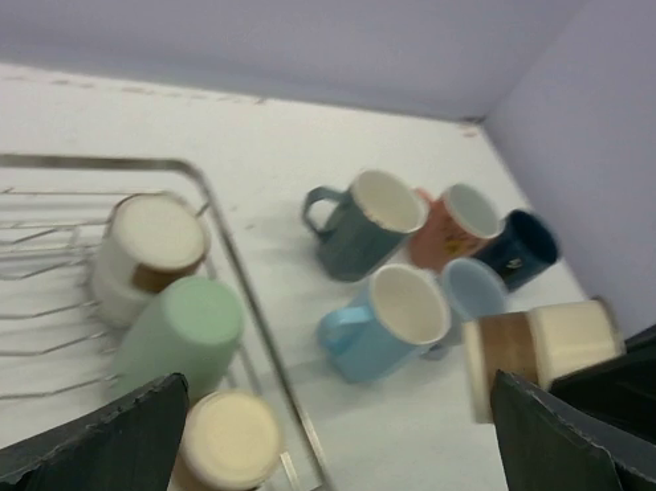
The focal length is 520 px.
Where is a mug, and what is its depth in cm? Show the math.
Location: (379, 212)
Edge pixels: (320, 241), (421, 201)
Apparent size = sqrt((421 - 320)**2 + (241 - 201)**2) = 109 px
True size ~ 11.3 cm
Distance = focal length * true size / apparent size = 520 * 11.3 / 109 = 53.9 cm
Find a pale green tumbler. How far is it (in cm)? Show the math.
Location: (188, 331)
Edge pixels: (134, 323), (227, 370)
Apparent size = sqrt((227 - 134)**2 + (370 - 323)**2) = 104 px
True size ~ 6.7 cm
Distance = focal length * true size / apparent size = 520 * 6.7 / 104 = 33.5 cm
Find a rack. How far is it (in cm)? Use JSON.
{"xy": [24, 347], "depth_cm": 38.8}
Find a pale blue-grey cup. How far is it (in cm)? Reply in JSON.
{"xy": [475, 290], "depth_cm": 57.1}
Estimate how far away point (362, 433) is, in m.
0.496
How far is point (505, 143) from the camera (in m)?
0.968
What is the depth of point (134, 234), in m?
0.352
